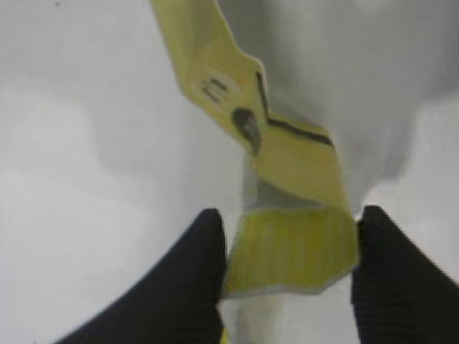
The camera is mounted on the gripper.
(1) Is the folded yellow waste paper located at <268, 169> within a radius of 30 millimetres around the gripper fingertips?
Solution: Yes.
